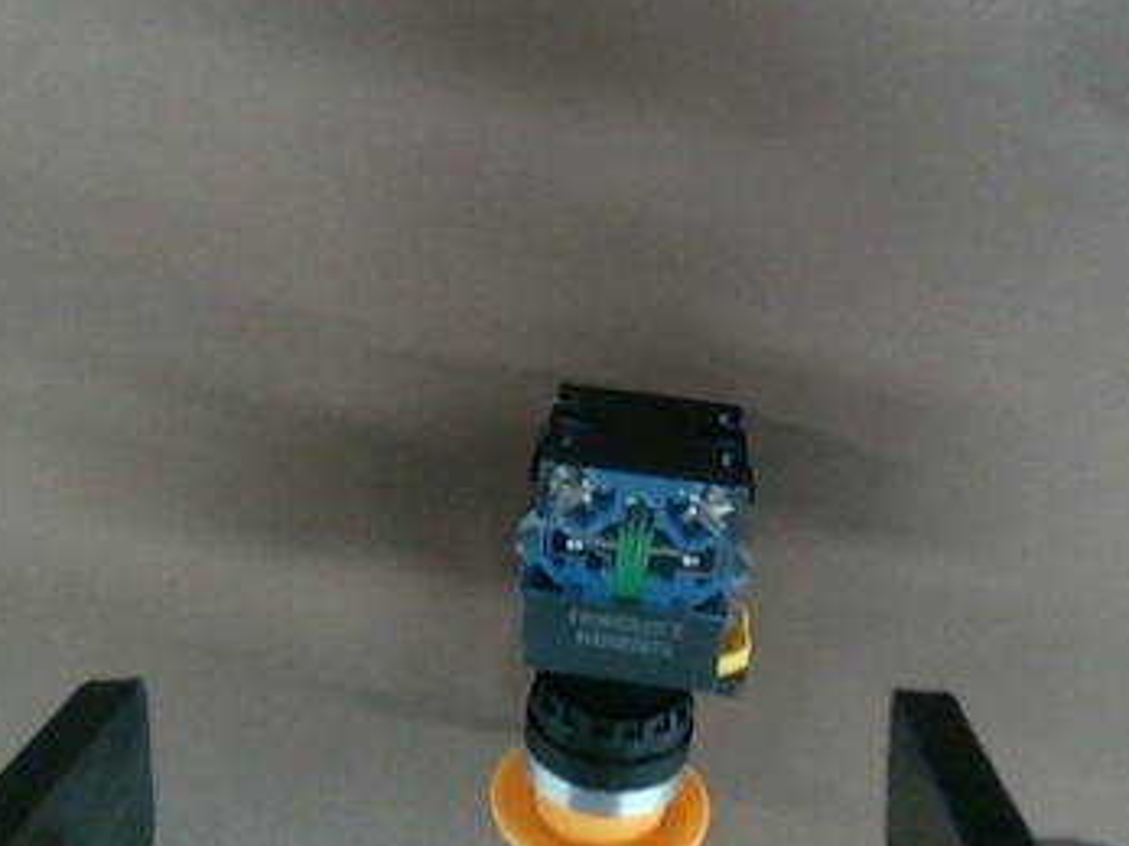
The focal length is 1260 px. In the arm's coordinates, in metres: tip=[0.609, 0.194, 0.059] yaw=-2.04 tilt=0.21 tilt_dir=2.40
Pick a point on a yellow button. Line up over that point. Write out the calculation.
Yellow button: at (623, 632)
Where the gripper would land: (556, 559)
Gap right in the image ≈ 0.011 m
Gap up in the image ≈ -0.012 m
Image right, in the arm's axes = (cos(yaw), sin(yaw)) = (cos(-2.04), sin(-2.04)) = (-0.452, -0.892)
Image up, in the arm's axes = (-sin(yaw), cos(yaw)) = (0.892, -0.452)
Move = gap right × image right + gap up × image up = 0.011 × (-0.452, -0.892) + (-0.012) × (0.892, -0.452) = (-0.016, -0.004) m
Target = tip + move = (0.609, 0.194) + (-0.016, -0.004) = (0.593, 0.190) m
Distance to move = √((-0.016)² + (-0.004)²) = 0.016 m
Lined up to begin with (within 0.02 m)? 0.016 < 0.02, so yes
